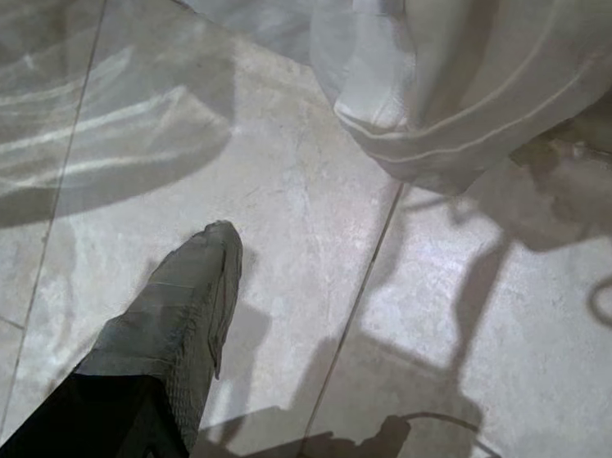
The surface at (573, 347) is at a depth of 17.6 in.
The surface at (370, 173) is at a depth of 19.4 in.
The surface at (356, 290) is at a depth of 20.0 in.
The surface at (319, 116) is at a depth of 19.8 in.
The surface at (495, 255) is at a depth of 18.2 in.
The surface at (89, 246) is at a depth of 23.4 in.
